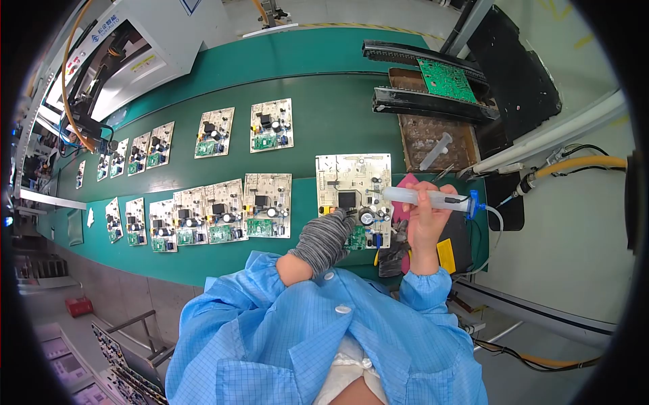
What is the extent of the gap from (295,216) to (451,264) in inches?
19.36

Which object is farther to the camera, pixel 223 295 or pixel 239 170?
pixel 239 170

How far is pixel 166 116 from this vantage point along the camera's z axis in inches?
25.76

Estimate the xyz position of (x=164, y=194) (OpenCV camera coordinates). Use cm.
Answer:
(-59.8, -2.9, 61.2)

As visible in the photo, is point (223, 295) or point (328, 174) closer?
point (223, 295)

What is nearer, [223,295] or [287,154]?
[223,295]

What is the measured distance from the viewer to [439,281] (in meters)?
0.31

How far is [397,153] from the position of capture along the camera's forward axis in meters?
0.63

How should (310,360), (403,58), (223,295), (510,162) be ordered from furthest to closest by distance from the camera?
(403,58) → (510,162) → (223,295) → (310,360)

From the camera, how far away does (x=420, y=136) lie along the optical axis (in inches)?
23.78

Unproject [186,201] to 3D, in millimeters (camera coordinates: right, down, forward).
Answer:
(-473, -2, 605)

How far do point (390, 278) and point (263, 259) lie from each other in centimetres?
40.6

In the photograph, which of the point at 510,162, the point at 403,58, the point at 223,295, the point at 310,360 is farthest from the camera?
the point at 403,58

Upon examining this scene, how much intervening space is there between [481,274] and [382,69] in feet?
2.79

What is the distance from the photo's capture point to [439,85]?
1.605 feet

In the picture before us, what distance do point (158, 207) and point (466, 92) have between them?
3.818 feet

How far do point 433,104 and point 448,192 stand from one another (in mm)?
317

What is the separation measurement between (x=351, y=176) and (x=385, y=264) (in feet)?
1.00

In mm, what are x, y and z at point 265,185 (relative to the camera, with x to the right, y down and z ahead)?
(-174, -50, 606)

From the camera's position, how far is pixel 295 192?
0.62 meters

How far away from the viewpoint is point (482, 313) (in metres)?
1.25

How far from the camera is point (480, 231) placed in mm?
550

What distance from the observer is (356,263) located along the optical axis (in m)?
0.57
